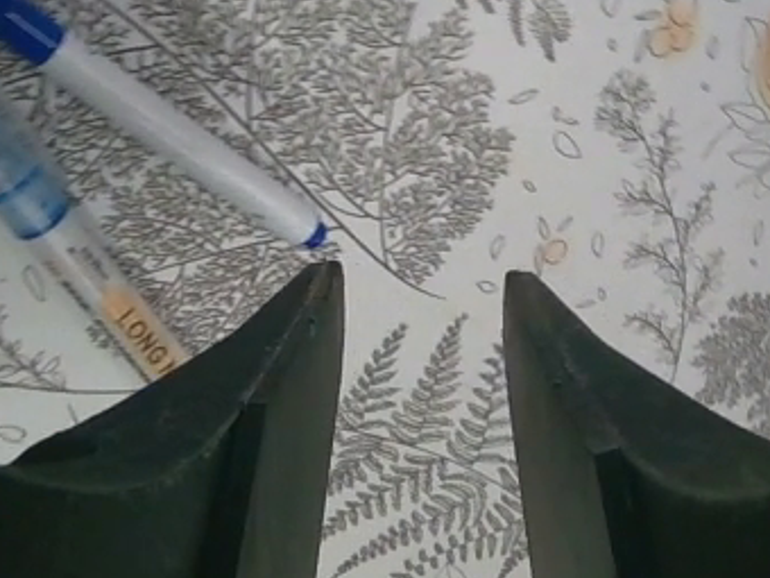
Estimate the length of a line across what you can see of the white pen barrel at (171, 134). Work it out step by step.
Actual size ≈ 6.7 cm
Edges: (54, 52), (317, 237)
Apparent size = √((317 − 54)² + (237 − 52)²) = 322 px
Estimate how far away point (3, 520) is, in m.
0.038
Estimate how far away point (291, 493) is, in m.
0.091
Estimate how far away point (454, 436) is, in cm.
25.9
